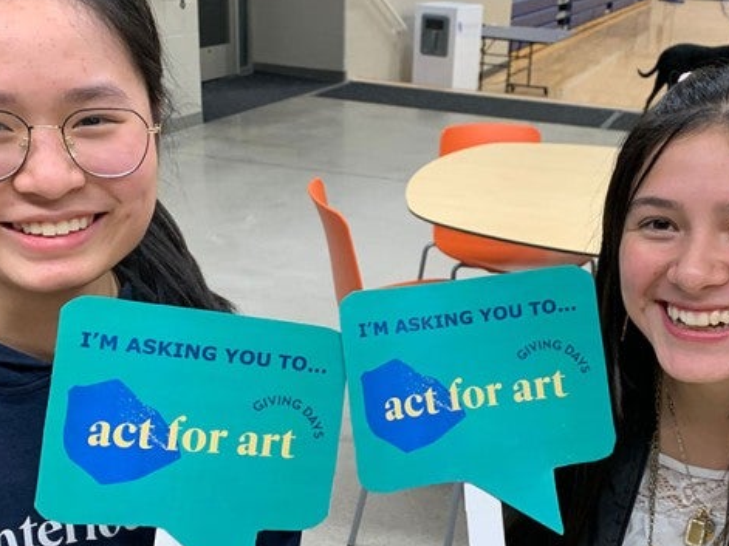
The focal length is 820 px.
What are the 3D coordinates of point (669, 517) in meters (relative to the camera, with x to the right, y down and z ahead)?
(0.38, 0.30, 1.02)

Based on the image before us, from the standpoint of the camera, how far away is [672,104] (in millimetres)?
942

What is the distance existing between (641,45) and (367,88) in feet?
20.4

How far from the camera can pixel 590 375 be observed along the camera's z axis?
0.73m

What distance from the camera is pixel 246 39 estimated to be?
764cm

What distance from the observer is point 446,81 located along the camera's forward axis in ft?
24.9

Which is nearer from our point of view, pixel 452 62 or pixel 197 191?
pixel 197 191

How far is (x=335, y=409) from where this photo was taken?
0.69m

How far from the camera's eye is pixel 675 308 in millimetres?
866

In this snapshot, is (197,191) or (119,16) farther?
(197,191)

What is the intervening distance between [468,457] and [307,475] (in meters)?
0.14

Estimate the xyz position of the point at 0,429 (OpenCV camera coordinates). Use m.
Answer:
(-0.35, 0.15, 0.79)

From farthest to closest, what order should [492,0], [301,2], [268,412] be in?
[492,0], [301,2], [268,412]

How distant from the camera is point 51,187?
701mm

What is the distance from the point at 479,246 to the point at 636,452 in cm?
168

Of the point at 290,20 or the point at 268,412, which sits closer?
the point at 268,412

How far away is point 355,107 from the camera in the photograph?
6438 mm

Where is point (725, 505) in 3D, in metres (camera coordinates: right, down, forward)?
(0.44, 0.28, 1.00)

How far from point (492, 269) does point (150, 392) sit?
2066 millimetres

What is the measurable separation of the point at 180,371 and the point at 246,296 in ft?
8.39

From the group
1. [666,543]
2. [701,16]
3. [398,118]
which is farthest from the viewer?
[701,16]

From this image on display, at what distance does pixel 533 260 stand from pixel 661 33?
1207cm

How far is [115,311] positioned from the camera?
2.12 feet
